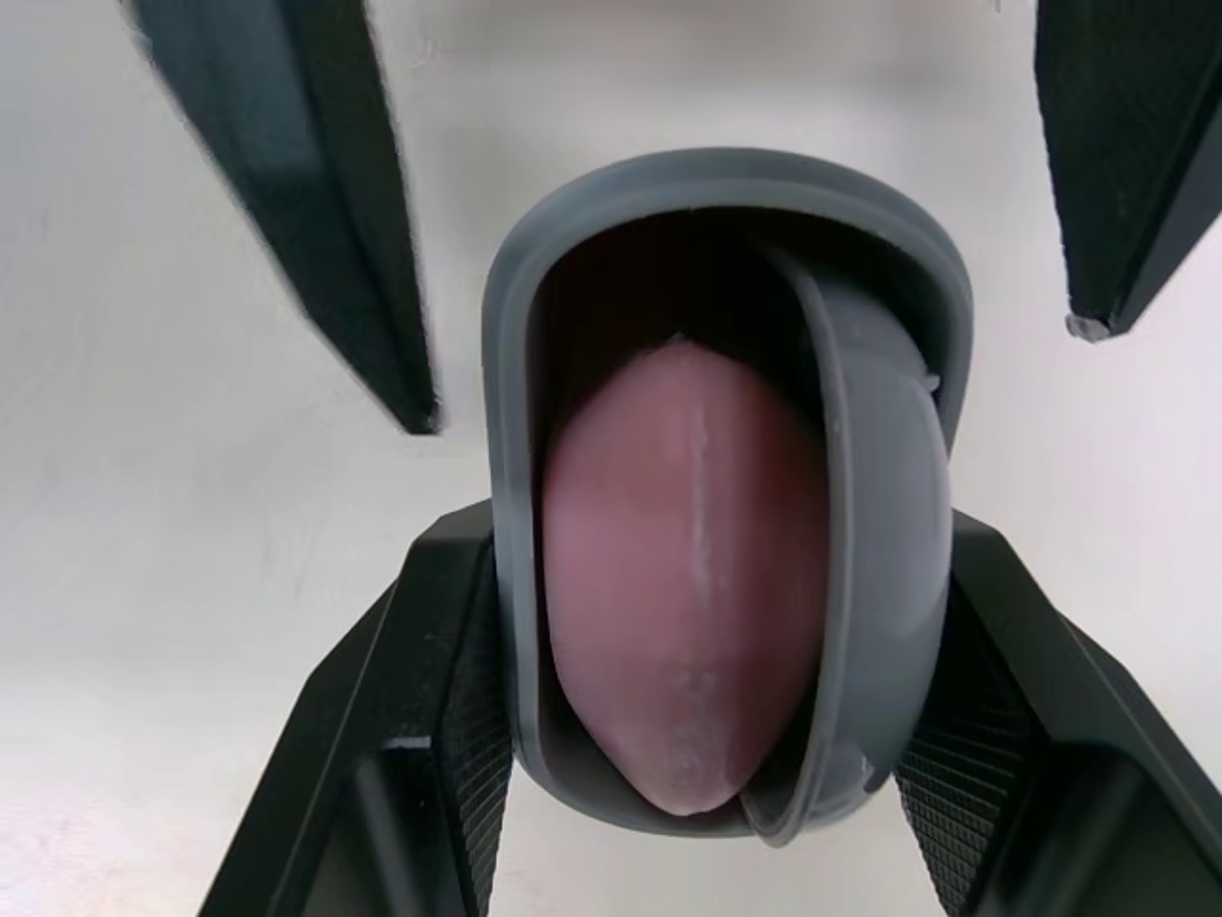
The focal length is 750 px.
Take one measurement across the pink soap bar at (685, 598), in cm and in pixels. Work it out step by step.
True span ≈ 4.1 cm
Edges: (685, 342), (685, 814)
Span in pixels = 814 - 342 = 472 px
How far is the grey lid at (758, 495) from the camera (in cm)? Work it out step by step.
True span ≈ 3.8 cm
Edges: (490, 470), (950, 514)
Span in pixels = √((950 - 490)² + (514 - 470)²) = 462 px
Distance from the camera = focal length × true span / span in pixels = 750 × 3.8 / 462 = 6.2 cm
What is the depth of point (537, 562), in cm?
6.6
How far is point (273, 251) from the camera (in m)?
0.07
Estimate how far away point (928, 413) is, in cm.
6.0
